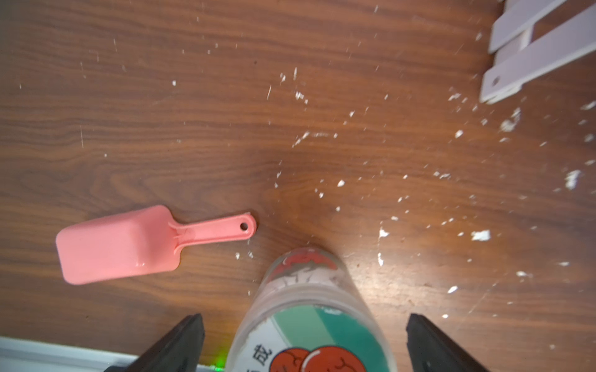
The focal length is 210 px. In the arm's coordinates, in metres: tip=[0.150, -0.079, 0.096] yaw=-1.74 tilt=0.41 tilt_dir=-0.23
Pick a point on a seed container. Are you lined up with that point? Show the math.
Seed container: pixel (309, 321)
Spot straight below the gripper: (299, 320)
Error right in the image ≈ 0.005 m
Error up in the image ≈ 0.003 m
Image right, in the arm's axes = (cos(yaw), sin(yaw)) = (cos(-1.74), sin(-1.74)) = (-0.168, -0.986)
Image up, in the arm's axes = (-sin(yaw), cos(yaw)) = (0.986, -0.168)
Move = error right × image right + error up × image up = 0.005 × (-0.168, -0.986) + 0.003 × (0.986, -0.168) = (0.002, -0.005) m
Goal = tip + move = (0.150, -0.079) + (0.002, -0.005) = (0.152, -0.084) m
Distance to move = √(0.002² + (-0.005)²) = 0.005 m
Lined up (within 0.02 m)? 0.005 < 0.02, so yes
